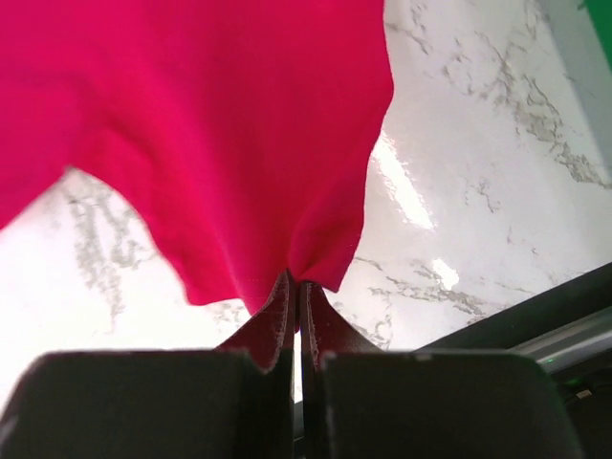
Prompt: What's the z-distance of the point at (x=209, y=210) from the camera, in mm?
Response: It's roughly 207 millimeters from the lens.

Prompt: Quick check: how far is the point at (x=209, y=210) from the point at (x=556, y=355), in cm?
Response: Roughly 21.9 centimeters in a straight line.

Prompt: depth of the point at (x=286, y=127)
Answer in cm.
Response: About 19.6 centimeters from the camera.

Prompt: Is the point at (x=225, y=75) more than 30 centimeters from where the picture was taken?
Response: no

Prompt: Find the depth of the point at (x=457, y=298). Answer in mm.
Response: The point at (x=457, y=298) sits about 217 millimeters away.

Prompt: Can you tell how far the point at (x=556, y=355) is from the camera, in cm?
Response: It's about 21.9 centimeters away.

